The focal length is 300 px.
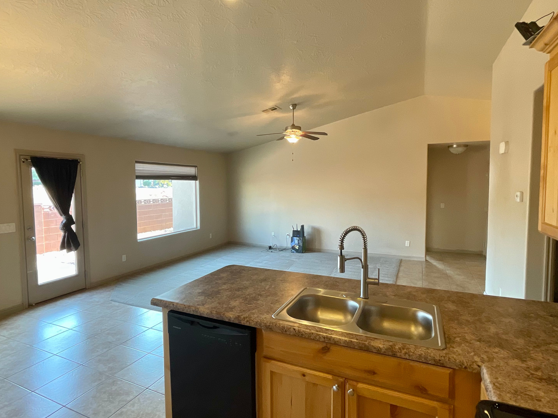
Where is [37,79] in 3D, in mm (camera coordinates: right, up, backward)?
(-2198, 1179, -2629)

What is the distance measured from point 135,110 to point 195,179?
10.4 feet

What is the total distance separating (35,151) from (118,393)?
3.27 meters

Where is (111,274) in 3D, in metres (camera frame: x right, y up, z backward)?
(-2.80, -1.09, -4.93)

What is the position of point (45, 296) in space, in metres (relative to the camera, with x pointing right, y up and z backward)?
(-3.19, -1.19, -4.02)

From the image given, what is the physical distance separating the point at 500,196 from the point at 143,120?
4.58 meters

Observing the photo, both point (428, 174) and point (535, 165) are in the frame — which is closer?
point (535, 165)

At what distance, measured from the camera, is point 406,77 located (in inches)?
174

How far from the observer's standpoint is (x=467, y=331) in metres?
1.35

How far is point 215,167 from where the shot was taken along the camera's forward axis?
24.5ft

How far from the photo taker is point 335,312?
1.76 m

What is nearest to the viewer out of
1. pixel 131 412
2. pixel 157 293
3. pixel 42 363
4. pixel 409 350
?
pixel 409 350

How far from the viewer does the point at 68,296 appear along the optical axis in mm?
4217

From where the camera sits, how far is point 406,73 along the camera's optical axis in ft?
13.9

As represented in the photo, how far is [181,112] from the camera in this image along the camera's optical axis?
4114 millimetres

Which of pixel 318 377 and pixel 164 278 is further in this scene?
pixel 164 278

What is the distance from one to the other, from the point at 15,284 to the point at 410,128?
6807 millimetres

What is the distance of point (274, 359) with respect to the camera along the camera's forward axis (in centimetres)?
151

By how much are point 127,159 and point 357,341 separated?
506cm

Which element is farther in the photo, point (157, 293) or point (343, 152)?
point (343, 152)

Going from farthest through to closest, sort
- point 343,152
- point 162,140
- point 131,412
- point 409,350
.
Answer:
point 343,152, point 162,140, point 131,412, point 409,350

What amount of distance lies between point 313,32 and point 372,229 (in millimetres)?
4637
